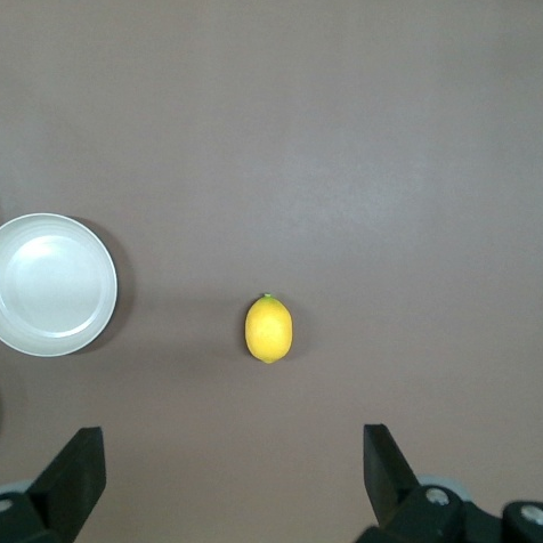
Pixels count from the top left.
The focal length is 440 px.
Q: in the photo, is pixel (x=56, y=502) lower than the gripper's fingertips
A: yes
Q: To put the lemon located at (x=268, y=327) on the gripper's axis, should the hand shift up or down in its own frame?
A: down
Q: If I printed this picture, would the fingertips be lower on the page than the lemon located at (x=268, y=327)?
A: yes
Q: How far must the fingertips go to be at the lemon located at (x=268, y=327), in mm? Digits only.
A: 404
